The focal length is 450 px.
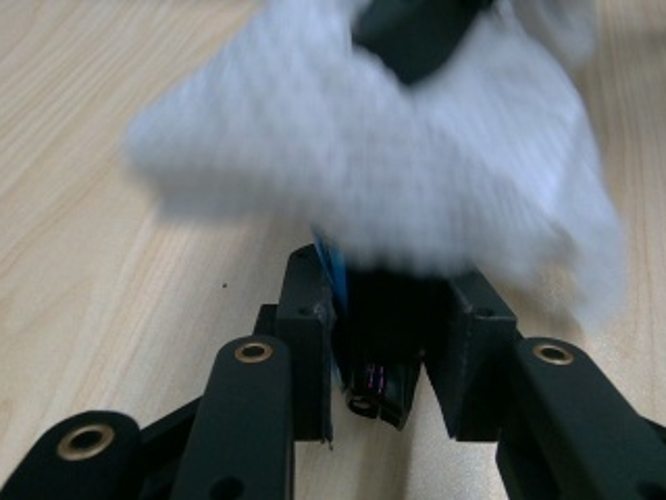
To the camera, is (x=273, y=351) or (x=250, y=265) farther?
(x=250, y=265)

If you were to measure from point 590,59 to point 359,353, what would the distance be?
21.1cm

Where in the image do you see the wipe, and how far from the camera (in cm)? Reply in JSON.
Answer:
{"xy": [383, 165], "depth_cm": 7.4}

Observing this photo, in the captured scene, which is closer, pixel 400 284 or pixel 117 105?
pixel 400 284

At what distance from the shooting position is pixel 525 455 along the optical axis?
0.067 metres

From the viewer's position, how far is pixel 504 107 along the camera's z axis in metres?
0.094

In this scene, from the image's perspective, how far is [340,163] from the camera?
7.2cm

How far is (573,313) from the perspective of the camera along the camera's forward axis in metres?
0.138

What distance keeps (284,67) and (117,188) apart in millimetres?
128

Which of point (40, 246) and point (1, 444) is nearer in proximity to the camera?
point (1, 444)

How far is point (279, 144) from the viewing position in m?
0.071

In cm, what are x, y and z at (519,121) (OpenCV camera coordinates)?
(3.9, -2.7, 9.5)

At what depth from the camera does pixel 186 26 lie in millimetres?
244

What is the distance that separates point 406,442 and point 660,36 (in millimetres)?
246

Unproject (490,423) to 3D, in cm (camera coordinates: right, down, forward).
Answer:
(2.7, 3.0, 7.7)

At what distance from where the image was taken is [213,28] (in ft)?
0.794

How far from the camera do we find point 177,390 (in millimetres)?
127
